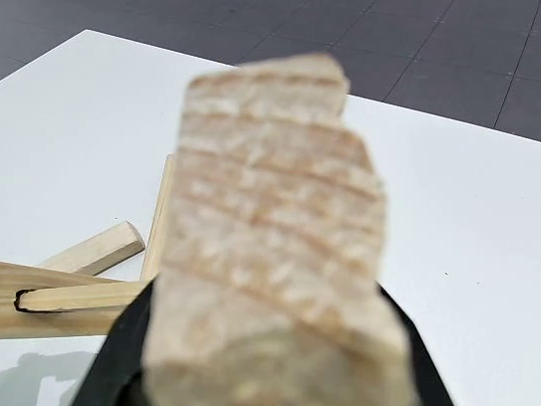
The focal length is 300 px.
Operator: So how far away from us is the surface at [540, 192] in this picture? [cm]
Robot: 27.8 cm.
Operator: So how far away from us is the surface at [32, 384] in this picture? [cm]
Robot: 23.9 cm.
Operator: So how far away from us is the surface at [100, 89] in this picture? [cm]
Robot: 50.0 cm.
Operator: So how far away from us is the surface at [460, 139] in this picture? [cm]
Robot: 32.7 cm.
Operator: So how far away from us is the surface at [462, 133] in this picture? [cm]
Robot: 33.1 cm.
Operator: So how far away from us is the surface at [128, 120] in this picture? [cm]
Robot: 43.5 cm.
